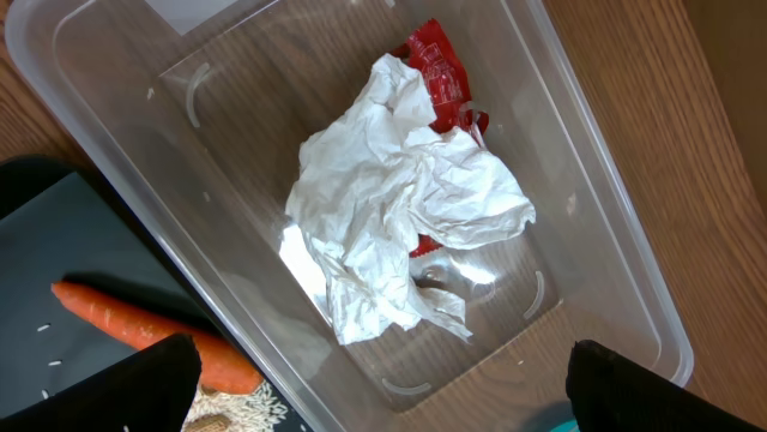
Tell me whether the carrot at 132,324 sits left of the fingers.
yes

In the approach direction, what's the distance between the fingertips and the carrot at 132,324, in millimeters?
106

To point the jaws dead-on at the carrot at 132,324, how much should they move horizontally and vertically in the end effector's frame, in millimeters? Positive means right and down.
-150, 85

